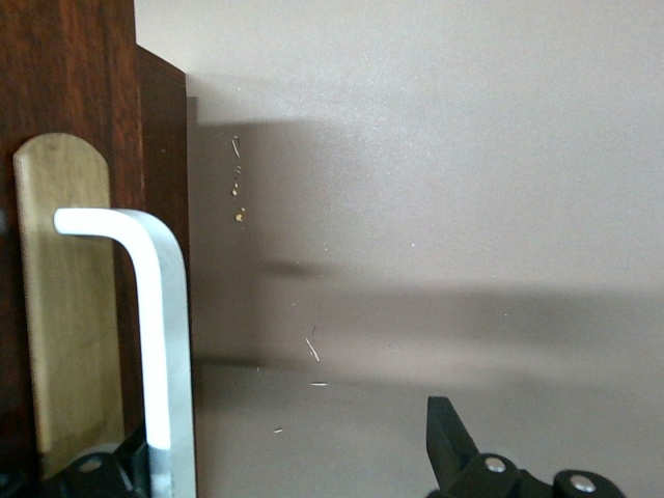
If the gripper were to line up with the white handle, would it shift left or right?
left

